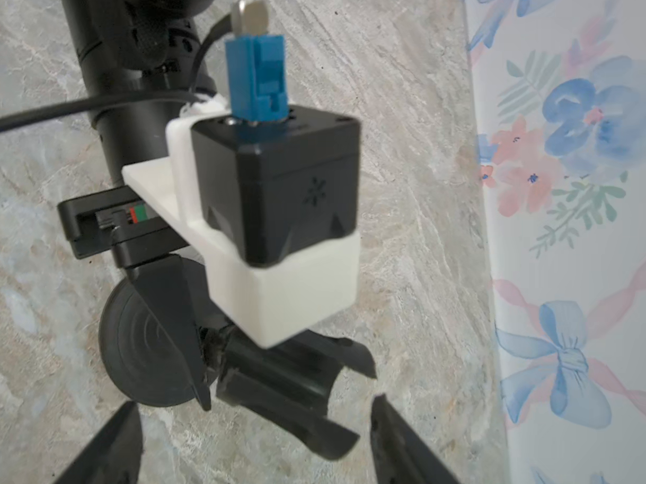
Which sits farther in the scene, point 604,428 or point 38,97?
point 604,428

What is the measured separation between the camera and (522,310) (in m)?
0.60

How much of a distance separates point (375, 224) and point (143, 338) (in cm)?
30.2

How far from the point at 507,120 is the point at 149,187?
2.173 ft

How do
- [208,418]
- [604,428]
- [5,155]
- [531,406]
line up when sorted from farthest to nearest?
[531,406]
[604,428]
[208,418]
[5,155]

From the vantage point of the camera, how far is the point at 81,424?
0.25 meters

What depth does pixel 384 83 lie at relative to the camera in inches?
20.52

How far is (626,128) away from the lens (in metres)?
0.53

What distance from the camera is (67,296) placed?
0.824 ft

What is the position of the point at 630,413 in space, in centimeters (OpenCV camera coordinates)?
(34.9, 18.3, 49.9)

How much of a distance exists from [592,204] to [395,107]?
28.8 centimetres

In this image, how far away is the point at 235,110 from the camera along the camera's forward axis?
85 mm

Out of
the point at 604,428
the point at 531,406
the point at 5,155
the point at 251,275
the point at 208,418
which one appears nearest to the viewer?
the point at 251,275

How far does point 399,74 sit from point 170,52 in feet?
1.54

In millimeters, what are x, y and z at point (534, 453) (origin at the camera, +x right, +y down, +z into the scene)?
(279, 266, 565)

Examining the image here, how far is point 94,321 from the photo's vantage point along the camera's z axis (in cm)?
26.2

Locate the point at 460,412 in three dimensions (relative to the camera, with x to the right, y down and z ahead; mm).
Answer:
(172, 206, 521)

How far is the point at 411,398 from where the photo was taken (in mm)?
468

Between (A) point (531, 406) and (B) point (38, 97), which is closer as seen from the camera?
(B) point (38, 97)

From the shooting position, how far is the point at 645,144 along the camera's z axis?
516 millimetres

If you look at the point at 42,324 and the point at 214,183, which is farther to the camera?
the point at 42,324

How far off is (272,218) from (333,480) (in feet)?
1.26

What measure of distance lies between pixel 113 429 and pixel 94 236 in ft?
0.29
